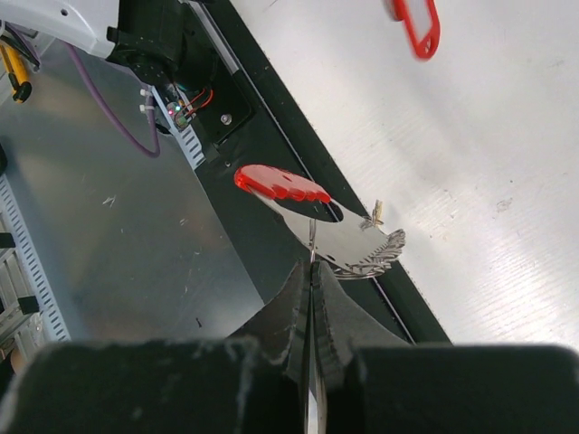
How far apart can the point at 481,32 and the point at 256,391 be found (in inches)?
17.25

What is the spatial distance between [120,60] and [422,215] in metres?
0.349

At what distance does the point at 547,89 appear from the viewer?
347 mm

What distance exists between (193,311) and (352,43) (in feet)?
1.257

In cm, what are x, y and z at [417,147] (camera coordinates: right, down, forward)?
(13.4, -7.2, 39.9)

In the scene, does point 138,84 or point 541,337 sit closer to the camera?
point 541,337

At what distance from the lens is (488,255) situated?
0.364 m

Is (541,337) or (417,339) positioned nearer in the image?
(541,337)

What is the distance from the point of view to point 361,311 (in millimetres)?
93

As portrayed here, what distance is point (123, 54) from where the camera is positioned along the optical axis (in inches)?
15.87

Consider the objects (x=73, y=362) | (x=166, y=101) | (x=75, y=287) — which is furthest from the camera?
(x=75, y=287)

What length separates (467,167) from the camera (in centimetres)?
37.6

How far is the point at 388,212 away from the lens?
410mm

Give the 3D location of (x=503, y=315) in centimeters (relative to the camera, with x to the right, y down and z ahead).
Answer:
(20.4, 9.3, 35.6)

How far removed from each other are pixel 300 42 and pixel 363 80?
0.095 m

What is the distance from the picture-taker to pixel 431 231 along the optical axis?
38.9 cm

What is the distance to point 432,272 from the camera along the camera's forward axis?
0.386m
